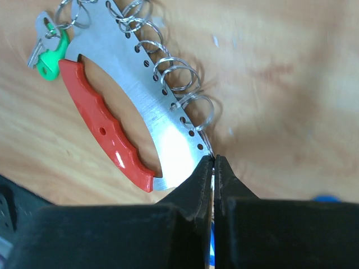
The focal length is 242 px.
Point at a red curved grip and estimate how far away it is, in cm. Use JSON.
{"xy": [105, 126], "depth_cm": 18.0}
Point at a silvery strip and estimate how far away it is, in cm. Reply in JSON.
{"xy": [141, 84], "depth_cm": 15.8}
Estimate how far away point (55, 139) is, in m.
0.22
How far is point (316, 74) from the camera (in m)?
0.12
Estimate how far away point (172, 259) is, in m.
0.04
